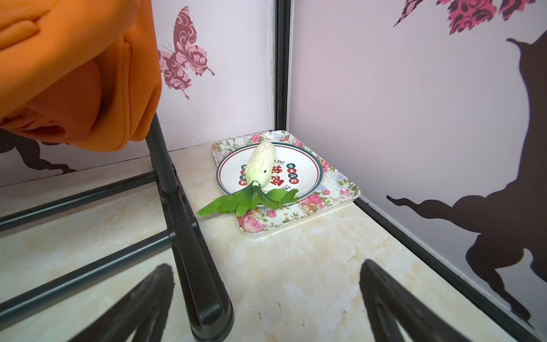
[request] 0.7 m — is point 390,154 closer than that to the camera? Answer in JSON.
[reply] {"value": true}
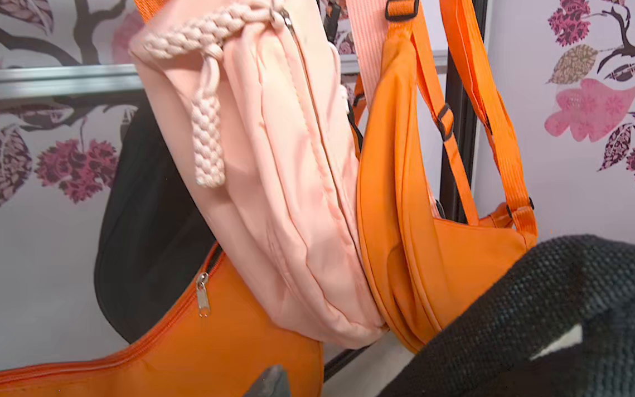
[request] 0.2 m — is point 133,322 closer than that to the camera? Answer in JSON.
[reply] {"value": false}
